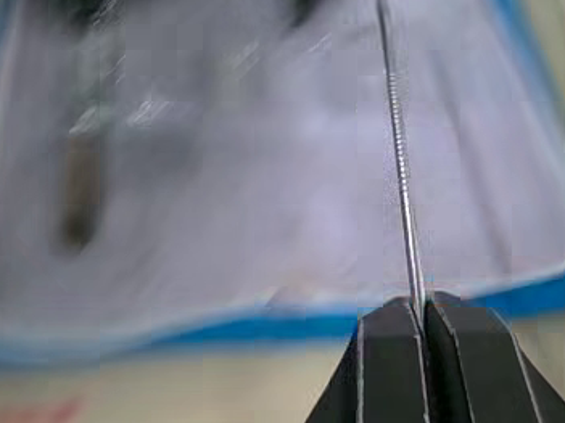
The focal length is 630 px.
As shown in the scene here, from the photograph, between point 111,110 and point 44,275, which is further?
point 111,110

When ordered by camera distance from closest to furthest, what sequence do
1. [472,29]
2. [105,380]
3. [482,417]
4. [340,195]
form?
[482,417], [105,380], [340,195], [472,29]

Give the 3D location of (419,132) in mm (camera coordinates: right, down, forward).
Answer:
(43, -25, 198)

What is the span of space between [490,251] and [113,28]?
14.5 centimetres

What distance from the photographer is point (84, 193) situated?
0.190 m

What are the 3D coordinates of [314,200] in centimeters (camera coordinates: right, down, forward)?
(1.0, -0.3, 18.8)

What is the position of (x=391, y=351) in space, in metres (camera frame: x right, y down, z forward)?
(0.013, 0.017, 0.072)

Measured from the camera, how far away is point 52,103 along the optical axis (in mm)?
208

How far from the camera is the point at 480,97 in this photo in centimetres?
20.5

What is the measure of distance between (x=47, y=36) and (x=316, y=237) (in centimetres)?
11.5

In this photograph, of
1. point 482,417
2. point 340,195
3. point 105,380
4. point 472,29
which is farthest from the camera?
point 472,29

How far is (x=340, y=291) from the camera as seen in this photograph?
0.563 feet

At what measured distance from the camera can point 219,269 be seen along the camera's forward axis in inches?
6.95

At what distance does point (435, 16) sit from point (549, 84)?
0.047 meters

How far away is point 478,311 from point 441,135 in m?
0.124

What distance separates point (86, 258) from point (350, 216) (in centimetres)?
7.4

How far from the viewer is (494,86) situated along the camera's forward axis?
0.207m

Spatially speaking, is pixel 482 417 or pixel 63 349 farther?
pixel 63 349

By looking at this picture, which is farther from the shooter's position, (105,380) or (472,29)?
(472,29)

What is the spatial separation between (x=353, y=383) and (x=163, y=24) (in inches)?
7.25

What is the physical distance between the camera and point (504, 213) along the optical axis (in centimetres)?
18.2

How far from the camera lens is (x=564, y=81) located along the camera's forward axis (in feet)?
0.716

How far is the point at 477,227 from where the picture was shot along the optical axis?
18.0 cm
